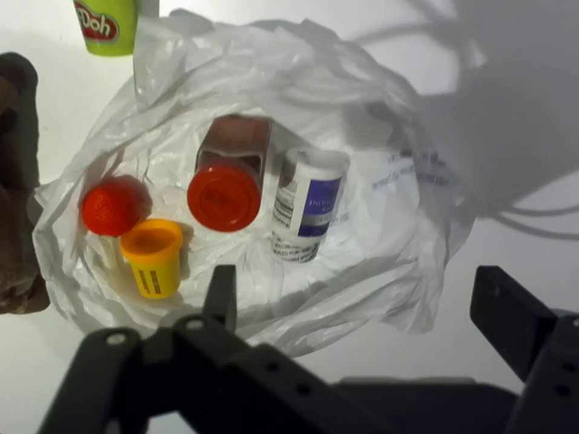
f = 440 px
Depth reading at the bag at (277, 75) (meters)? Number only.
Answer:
0.27
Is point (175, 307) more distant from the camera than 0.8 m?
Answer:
Nope.
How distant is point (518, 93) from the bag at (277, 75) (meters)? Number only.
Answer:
0.19
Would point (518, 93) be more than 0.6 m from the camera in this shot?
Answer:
Nope.
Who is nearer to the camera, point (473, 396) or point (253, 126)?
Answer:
point (473, 396)
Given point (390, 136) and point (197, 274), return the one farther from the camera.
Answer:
point (197, 274)
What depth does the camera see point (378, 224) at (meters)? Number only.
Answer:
0.37
